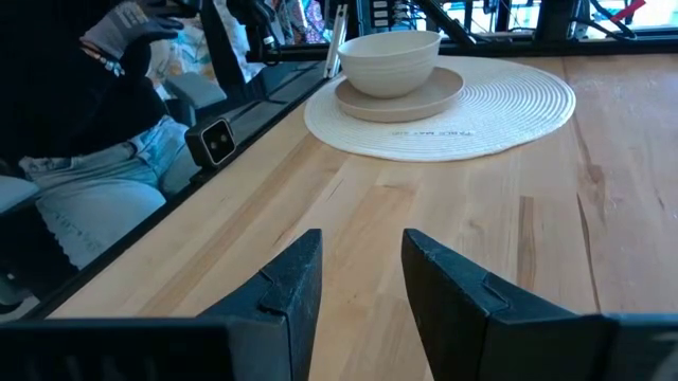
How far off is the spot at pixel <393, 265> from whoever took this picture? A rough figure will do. Approx. 0.25 m.
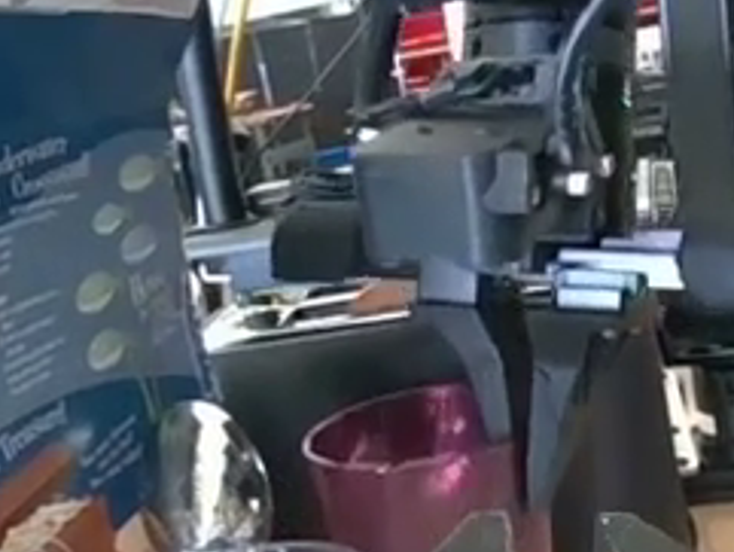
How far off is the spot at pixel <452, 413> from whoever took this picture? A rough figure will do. Approx. 0.39 m.
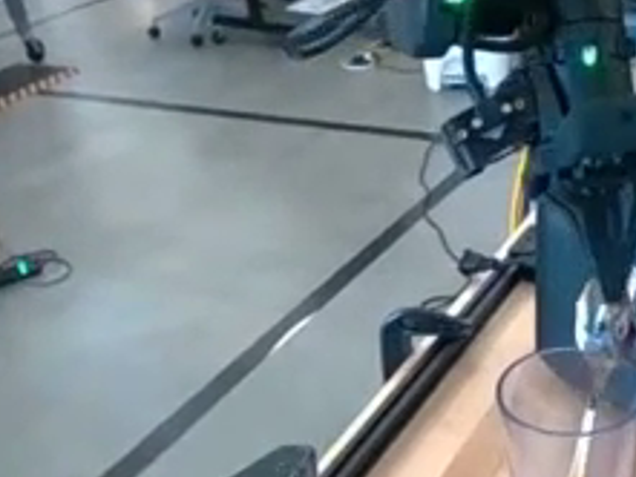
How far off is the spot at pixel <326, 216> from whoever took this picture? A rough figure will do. Approx. 3.01 m.
